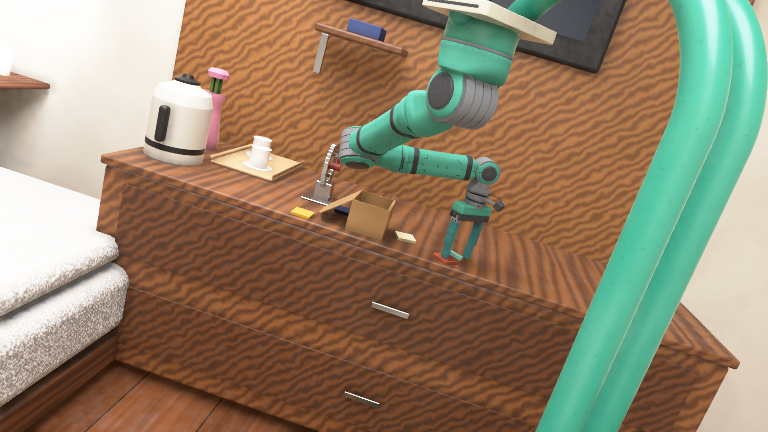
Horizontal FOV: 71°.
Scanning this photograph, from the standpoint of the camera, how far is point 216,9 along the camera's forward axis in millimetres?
2326

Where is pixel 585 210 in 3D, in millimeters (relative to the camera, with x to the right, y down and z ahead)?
(855, -23, 2302)

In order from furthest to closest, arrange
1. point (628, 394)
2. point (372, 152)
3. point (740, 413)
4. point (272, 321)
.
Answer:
1. point (740, 413)
2. point (272, 321)
3. point (372, 152)
4. point (628, 394)

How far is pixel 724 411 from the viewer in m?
2.472

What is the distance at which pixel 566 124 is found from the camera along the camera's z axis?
2232 mm

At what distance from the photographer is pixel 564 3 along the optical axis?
209.3 centimetres

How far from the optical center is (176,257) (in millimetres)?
1745

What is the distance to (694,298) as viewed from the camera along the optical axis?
237.3 centimetres

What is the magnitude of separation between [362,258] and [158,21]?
1.570 metres

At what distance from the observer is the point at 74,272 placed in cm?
157.1

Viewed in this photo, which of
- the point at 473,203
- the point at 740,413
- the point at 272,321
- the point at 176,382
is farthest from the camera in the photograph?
the point at 740,413

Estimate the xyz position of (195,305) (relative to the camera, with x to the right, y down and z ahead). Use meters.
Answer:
(-0.621, 0.295, 1.786)

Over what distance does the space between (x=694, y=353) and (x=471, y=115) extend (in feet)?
3.457

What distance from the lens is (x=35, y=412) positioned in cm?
151.0

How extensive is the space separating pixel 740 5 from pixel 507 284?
0.987 metres

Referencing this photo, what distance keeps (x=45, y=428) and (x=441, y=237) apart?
1.345m

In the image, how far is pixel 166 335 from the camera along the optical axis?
1819mm

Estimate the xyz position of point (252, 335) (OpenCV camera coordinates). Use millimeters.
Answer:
(-430, 391, 1772)

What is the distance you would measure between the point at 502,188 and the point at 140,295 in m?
1.470

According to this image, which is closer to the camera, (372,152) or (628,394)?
(628,394)

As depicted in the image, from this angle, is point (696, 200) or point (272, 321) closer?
point (696, 200)

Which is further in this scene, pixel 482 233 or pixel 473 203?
pixel 482 233

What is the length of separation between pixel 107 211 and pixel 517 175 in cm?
157.2
